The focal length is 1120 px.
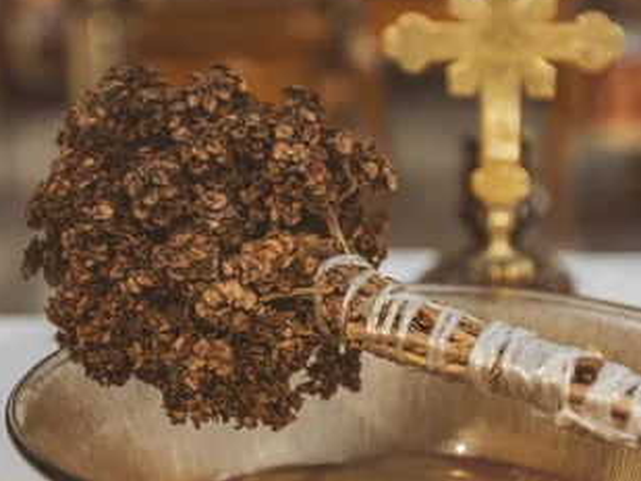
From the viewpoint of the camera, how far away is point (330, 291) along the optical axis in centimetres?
47

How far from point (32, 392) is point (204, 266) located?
0.11 metres

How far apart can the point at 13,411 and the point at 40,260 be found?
8cm

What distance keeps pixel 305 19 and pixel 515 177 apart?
3717 millimetres

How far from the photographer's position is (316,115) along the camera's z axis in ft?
1.67

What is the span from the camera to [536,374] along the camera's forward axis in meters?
0.41

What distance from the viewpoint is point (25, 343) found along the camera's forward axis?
0.99 m

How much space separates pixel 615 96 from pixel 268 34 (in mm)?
1493

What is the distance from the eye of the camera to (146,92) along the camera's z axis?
50 cm

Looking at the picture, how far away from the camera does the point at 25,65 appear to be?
287 inches

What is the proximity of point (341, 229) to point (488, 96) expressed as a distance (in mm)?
359

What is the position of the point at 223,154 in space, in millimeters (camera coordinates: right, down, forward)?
(-41, -36, 476)

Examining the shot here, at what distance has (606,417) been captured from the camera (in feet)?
1.31

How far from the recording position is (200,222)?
47 cm

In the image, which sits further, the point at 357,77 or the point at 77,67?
the point at 77,67

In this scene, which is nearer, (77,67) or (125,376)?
(125,376)

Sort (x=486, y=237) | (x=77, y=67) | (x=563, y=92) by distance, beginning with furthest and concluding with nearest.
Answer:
(x=77, y=67), (x=563, y=92), (x=486, y=237)

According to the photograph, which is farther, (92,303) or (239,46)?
(239,46)

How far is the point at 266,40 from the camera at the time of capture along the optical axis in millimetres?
4426

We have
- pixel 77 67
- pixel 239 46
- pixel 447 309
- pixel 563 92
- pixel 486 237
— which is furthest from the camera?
pixel 77 67

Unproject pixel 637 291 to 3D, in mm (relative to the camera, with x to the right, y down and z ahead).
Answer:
(295, 47, 1038)

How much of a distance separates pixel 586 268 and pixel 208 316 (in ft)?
2.59

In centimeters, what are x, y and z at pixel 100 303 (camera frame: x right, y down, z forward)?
(-9, 3, 48)
